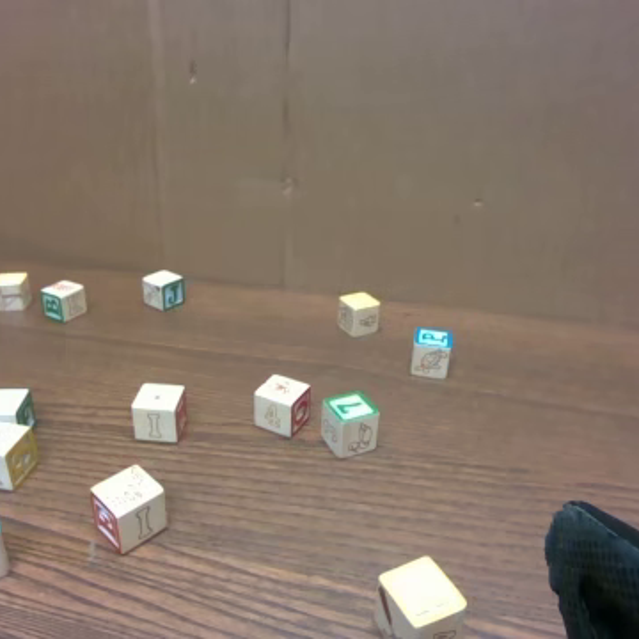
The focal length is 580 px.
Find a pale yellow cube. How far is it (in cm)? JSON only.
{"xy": [423, 606], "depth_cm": 25.2}
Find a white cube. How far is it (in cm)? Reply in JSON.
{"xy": [130, 508], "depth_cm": 30.7}
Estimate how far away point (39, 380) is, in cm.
47.1
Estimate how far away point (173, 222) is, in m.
0.656
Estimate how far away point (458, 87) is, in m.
0.516
